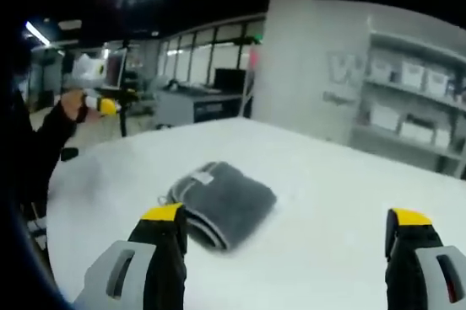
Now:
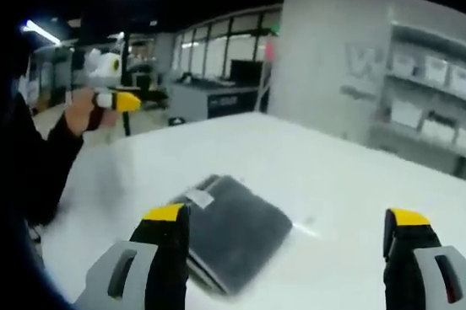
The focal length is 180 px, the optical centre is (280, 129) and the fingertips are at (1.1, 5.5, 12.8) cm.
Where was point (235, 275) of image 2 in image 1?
[233, 233]
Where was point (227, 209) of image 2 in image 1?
[225, 185]
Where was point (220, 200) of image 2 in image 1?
[219, 179]
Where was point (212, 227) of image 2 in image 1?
[214, 198]
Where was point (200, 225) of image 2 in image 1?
[204, 196]
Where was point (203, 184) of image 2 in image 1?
[204, 168]
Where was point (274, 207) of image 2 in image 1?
[263, 185]
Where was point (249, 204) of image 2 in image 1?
[243, 182]
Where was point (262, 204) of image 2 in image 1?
[253, 182]
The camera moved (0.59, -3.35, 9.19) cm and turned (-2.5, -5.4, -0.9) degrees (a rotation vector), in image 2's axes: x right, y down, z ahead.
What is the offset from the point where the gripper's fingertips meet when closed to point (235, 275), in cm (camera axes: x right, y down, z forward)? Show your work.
Same point in image 1: (233, 233)
Lens distortion: too large to triangulate
Depth ~ 17.1 cm
Right of the camera ~ -6.0 cm
Down from the camera ~ 19.3 cm
From the fingertips = (right, down, depth) - fingertips = (-6.0, 19.3, 17.1) - (1.1, 5.5, 12.8) = (-7.1, 13.8, 4.3) cm
Would closing now pinch that exact spot? no
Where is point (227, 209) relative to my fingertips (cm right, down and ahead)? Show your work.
Same point in image 1: (225, 185)
Lens distortion: too large to triangulate
Depth ~ 26.7 cm
Right of the camera ~ -8.8 cm
Down from the camera ~ 13.3 cm
From the fingertips = (right, down, depth) - fingertips = (-8.8, 13.3, 26.7) - (1.1, 5.5, 12.8) = (-9.9, 7.8, 13.9) cm
Would closing now pinch that exact spot? no
